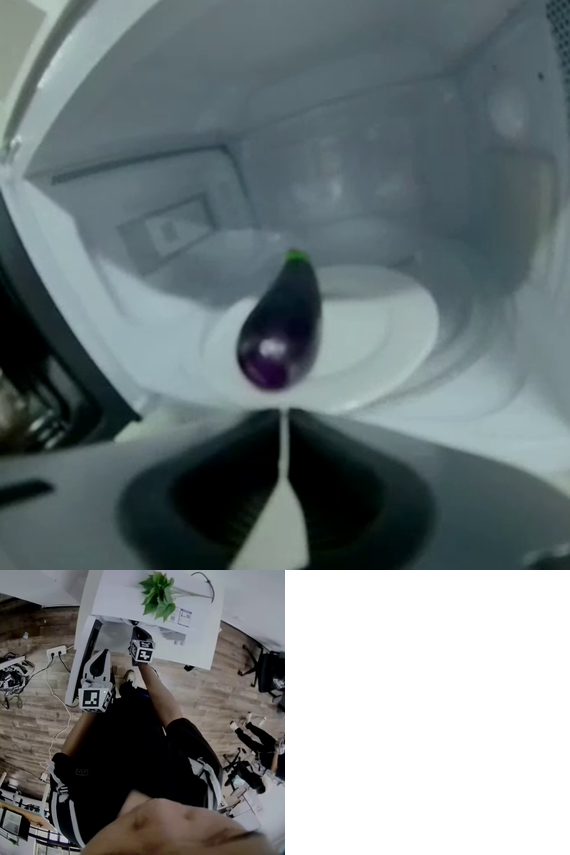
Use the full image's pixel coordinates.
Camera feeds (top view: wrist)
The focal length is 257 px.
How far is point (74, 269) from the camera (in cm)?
15.3
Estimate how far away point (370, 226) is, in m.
0.285
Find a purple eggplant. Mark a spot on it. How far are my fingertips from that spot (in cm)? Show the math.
Where the fingertips would meet: at (266, 406), depth ≈ 10.7 cm
Purple eggplant: at (283, 326), depth ≈ 12.6 cm
Forward = object depth - fingertip depth = 12.6 - 10.7 = 1.9 cm
Right of the fingertips ≈ 0.7 cm
Down from the fingertips ≈ -3.3 cm
Straight-line distance = √(forward² + right² + down²) = √(1.9² + 0.7² + (-3.3)²) = 3.9 cm
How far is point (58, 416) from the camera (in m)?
0.145
